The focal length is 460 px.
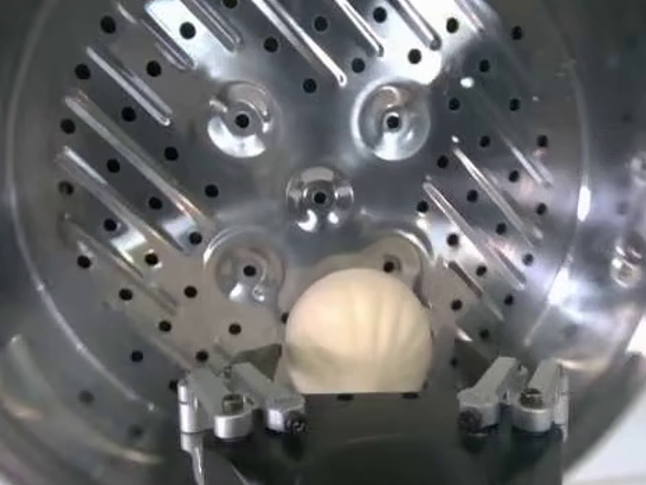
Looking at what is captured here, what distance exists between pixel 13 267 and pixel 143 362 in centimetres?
7.2

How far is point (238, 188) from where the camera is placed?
0.734ft

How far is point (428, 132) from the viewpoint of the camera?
0.733ft

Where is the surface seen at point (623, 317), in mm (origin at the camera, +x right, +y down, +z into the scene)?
(135, 34, 194)

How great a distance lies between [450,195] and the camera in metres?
0.230

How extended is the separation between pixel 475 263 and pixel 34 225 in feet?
0.700

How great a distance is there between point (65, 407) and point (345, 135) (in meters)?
0.174

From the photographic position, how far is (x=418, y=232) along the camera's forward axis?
232 mm

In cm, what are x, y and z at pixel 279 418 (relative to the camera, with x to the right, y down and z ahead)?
(-1.4, 5.9, 15.2)

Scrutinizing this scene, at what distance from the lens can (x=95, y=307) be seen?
23.0cm

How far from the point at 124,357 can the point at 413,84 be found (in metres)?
0.197

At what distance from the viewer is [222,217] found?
0.226 meters

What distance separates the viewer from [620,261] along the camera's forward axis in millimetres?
203

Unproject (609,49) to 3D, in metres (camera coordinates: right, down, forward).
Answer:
(0.129, -0.087, 0.196)

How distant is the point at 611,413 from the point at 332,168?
6.57 inches

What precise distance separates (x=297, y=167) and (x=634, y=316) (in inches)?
6.56

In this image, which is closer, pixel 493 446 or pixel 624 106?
pixel 493 446

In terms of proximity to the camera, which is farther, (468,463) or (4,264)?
(4,264)

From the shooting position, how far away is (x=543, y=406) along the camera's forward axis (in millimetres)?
149

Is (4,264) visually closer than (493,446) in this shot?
No

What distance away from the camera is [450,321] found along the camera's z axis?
0.241 metres

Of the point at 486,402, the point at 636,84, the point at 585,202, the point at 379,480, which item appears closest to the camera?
the point at 379,480

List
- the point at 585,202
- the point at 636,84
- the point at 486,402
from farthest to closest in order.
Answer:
the point at 585,202
the point at 636,84
the point at 486,402
